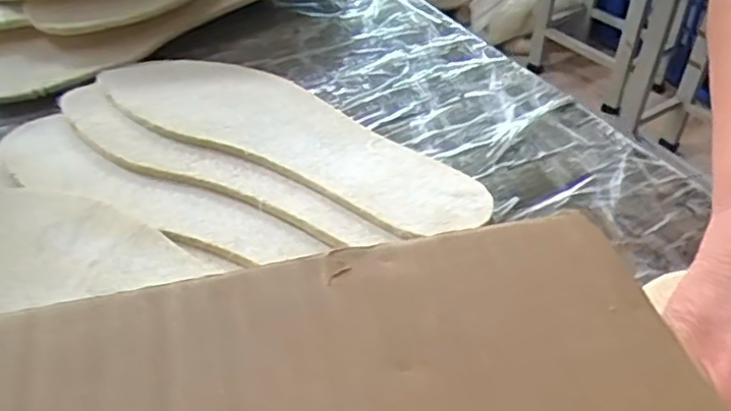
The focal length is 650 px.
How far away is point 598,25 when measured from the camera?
6.249 feet

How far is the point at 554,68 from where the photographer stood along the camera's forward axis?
6.526 feet

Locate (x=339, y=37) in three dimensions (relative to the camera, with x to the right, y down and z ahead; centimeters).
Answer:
(-2.0, -12.7, 48.8)

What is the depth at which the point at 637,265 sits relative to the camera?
0.32 m

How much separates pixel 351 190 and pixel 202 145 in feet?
0.31

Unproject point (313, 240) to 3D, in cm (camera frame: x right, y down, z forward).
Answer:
(-2.5, 1.7, 31.3)

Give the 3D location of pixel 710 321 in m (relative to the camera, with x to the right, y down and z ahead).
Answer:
(0.117, 0.040, 0.221)

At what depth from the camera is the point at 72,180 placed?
34.3cm

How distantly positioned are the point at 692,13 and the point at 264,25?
5.098 ft

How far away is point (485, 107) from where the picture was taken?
0.41 meters

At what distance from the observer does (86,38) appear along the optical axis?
1.418 ft

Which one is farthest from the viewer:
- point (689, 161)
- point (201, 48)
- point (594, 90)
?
point (594, 90)

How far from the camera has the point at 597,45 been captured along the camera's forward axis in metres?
1.91

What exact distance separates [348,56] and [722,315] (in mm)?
313

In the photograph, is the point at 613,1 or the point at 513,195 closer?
the point at 513,195

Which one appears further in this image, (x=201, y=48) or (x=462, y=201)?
(x=201, y=48)

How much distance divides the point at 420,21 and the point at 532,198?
8.19 inches

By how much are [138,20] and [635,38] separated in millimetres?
1448

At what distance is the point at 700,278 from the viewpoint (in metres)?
0.23

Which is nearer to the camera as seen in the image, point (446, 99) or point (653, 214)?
point (653, 214)

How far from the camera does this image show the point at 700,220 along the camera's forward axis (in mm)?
329

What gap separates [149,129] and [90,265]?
0.11 metres

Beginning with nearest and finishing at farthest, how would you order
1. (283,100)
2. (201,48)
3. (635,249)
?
(635,249) → (283,100) → (201,48)
